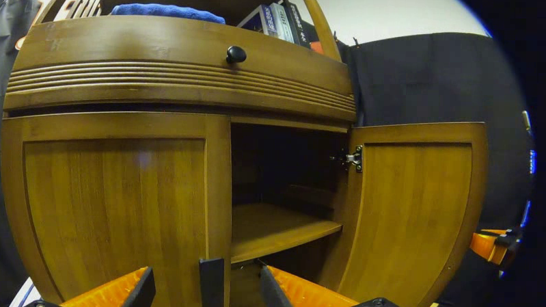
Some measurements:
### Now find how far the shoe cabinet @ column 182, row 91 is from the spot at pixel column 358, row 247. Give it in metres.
Around 0.422m.

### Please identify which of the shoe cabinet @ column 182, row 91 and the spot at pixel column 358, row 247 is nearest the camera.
The shoe cabinet @ column 182, row 91 is closer.

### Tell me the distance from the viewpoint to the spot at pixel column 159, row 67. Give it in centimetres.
I'd estimate 19.5cm.

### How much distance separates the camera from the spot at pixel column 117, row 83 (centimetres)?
About 16.6cm.

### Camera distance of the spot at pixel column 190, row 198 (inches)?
Close to 8.7in.

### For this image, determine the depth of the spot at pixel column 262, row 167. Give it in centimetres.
Roughly 62.9cm.

